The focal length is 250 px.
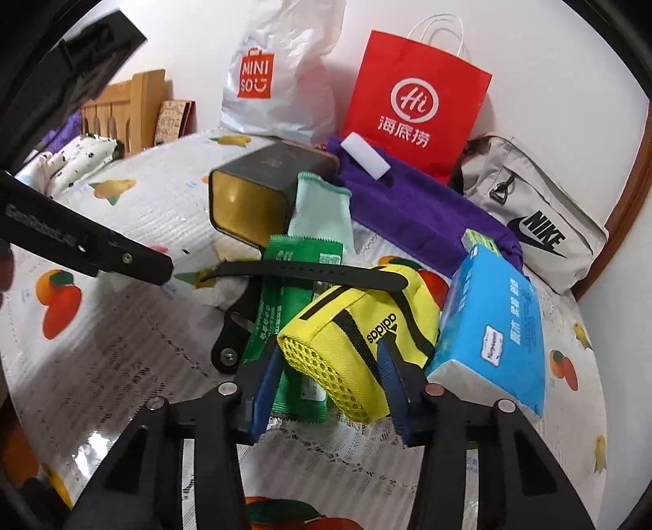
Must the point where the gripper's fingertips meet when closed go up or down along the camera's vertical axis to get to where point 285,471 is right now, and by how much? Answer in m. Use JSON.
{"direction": "down", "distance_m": 0.065}

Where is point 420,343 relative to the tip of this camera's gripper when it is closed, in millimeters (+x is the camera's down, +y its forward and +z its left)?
(5, 16, -54)

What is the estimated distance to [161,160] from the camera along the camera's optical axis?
0.957 feet

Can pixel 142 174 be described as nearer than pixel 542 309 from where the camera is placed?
Yes

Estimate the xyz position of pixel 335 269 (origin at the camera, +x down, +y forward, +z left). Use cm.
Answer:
(-0.4, 14.5, -0.3)

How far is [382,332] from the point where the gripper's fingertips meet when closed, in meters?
0.027

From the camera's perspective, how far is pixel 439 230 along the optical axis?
0.321 m

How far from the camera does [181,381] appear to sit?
119 millimetres

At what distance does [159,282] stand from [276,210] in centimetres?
10.1

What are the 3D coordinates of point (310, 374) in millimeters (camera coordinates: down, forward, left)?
(41, 102, 9)

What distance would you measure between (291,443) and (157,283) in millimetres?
117

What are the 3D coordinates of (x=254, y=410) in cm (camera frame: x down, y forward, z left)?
(4.1, 6.8, 2.4)

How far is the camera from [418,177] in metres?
0.402

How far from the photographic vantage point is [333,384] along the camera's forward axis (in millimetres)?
97

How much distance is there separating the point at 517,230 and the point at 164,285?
19.47 inches

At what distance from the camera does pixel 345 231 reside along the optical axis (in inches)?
8.31

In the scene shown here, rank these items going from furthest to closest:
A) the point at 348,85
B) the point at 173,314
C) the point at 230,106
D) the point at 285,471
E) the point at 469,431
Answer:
the point at 348,85 > the point at 230,106 > the point at 173,314 > the point at 285,471 > the point at 469,431

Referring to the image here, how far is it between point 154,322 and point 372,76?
1.575 ft

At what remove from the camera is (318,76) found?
33.9 cm

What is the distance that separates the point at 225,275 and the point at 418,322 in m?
0.132

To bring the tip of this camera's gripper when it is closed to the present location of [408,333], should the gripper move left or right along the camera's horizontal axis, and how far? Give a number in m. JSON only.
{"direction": "right", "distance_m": 0.045}

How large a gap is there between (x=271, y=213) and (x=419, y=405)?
0.167 meters

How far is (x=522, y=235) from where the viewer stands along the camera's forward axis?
34.2 centimetres

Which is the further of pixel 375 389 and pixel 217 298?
pixel 217 298

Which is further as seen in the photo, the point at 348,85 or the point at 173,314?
the point at 348,85

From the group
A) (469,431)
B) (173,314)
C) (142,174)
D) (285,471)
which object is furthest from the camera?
(142,174)

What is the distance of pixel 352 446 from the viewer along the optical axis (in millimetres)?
119
